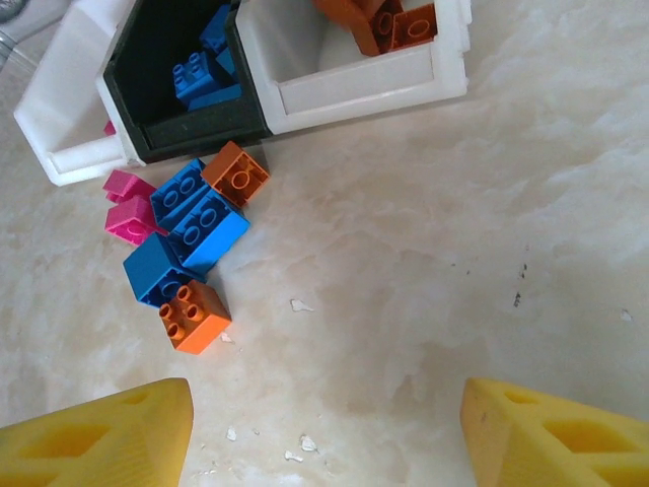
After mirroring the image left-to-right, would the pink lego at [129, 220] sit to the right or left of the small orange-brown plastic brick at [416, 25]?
right
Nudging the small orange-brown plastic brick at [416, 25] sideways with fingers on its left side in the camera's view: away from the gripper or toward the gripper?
away from the gripper
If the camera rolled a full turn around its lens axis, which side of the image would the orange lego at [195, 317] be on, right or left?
left
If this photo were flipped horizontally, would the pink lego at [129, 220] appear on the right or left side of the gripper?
right
